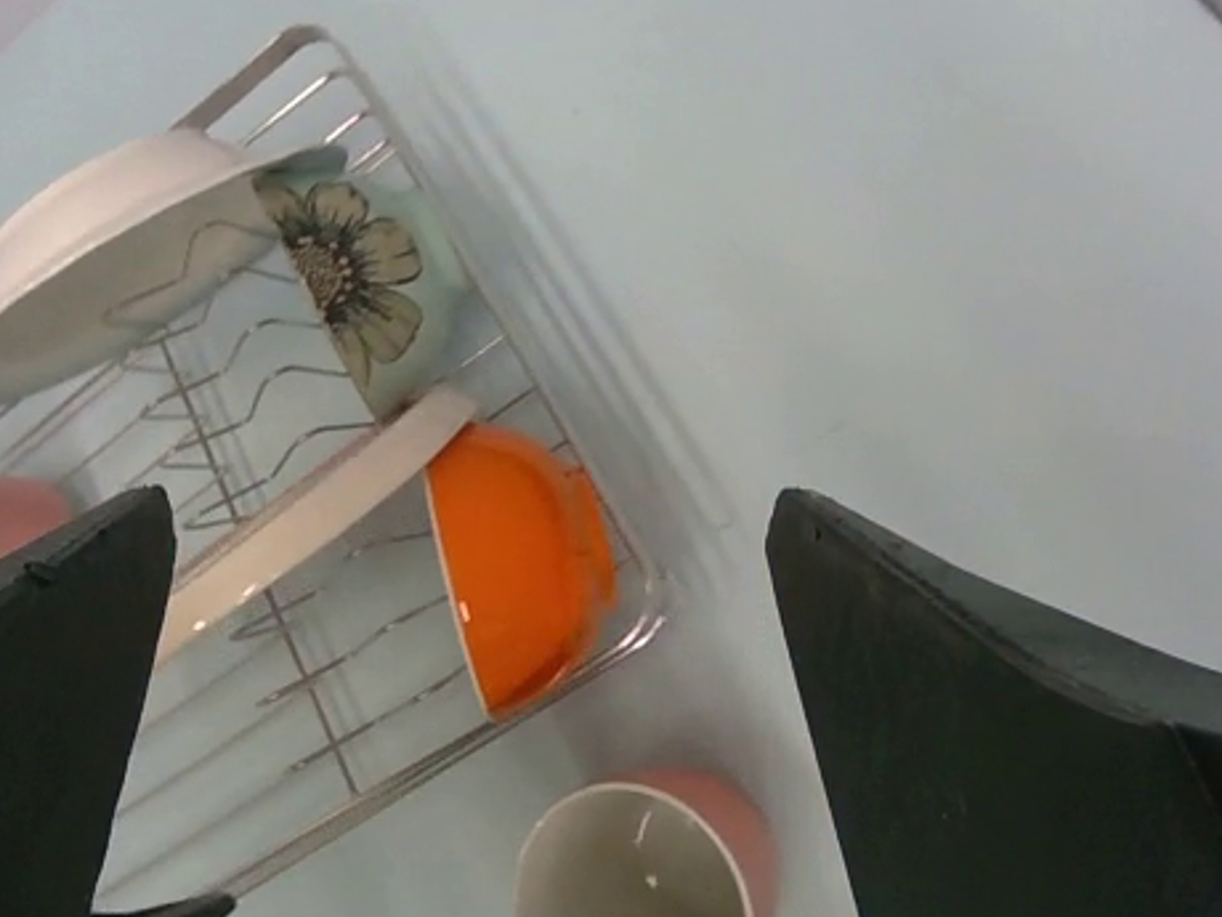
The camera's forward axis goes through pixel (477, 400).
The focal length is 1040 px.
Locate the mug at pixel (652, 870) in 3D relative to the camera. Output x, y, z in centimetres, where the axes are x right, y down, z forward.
[7.2, 19.2, 42.3]
